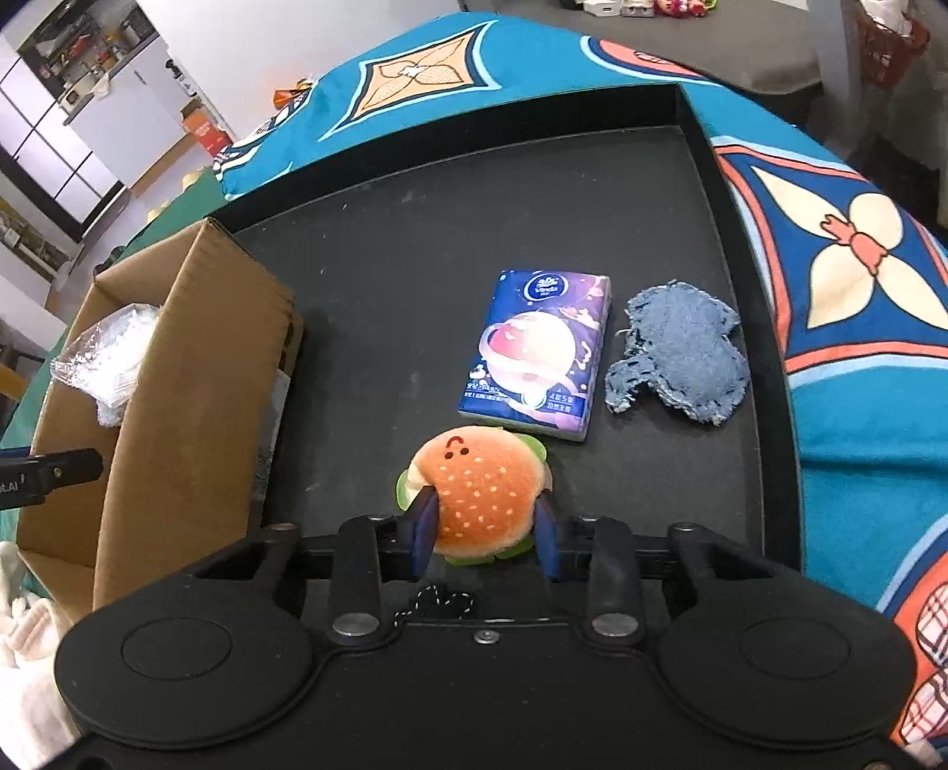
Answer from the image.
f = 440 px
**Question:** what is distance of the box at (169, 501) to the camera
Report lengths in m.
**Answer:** 0.145 meters

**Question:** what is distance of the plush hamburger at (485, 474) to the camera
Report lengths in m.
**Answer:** 0.134 meters

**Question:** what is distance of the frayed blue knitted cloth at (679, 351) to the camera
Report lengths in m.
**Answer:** 0.164 meters

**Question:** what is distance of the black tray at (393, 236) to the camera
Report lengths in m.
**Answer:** 0.266 meters

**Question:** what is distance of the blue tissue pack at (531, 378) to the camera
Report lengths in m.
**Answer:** 0.174 meters

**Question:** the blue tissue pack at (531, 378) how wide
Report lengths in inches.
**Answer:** 2.0 inches

